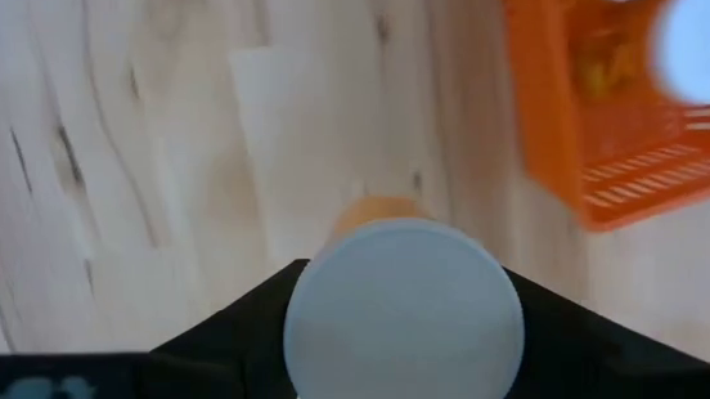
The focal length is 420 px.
which nearer point [359, 79] or point [417, 375] ... point [417, 375]
depth order the white cap located at [403, 324] vs point [591, 220] - farther ... point [591, 220]
point-to-point distance point [471, 189]–the white cap located at [403, 324] ... 156mm
point [471, 189] to point [317, 310] depth separation ... 145mm
point [317, 310] distance from point [621, 119] ... 221mm
point [359, 79] → point [417, 375] length ... 157mm
